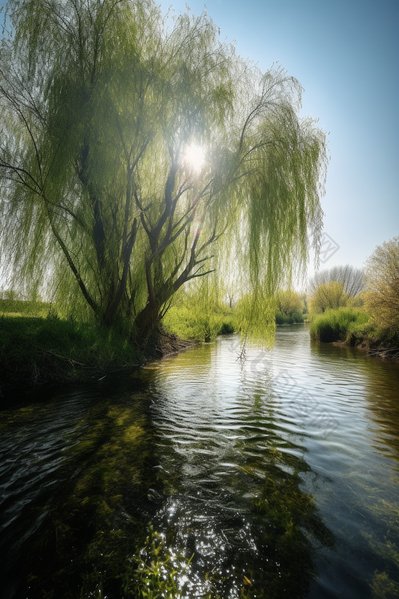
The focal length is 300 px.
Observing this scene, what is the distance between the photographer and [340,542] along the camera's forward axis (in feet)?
6.04

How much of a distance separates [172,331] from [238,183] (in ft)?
23.4

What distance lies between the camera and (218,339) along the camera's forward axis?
51.7 ft

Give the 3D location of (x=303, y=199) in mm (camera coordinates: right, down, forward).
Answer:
(2193, -2097, 6242)

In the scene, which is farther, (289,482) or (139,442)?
(139,442)

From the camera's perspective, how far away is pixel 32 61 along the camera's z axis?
5.50 m

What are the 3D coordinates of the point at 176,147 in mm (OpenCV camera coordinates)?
(-503, -3396, 6621)

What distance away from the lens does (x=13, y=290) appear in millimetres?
6441

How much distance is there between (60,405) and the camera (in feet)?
14.2

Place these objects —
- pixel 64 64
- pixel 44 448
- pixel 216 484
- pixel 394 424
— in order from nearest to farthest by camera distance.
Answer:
pixel 216 484 → pixel 44 448 → pixel 394 424 → pixel 64 64

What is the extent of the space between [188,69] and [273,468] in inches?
290

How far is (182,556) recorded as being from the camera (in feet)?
5.61

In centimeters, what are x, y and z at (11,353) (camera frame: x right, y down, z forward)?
(-330, 95, 518)

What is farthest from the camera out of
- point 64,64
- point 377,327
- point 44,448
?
point 377,327

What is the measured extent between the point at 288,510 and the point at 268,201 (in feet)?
18.4

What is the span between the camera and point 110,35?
5863mm

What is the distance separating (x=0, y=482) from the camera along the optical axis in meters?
2.41

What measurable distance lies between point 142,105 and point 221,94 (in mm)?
1779

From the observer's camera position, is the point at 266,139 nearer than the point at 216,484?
No

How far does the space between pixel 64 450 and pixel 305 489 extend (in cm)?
228

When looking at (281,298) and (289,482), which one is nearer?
(289,482)

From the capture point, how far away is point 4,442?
10.2ft

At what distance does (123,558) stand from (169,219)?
7091 mm
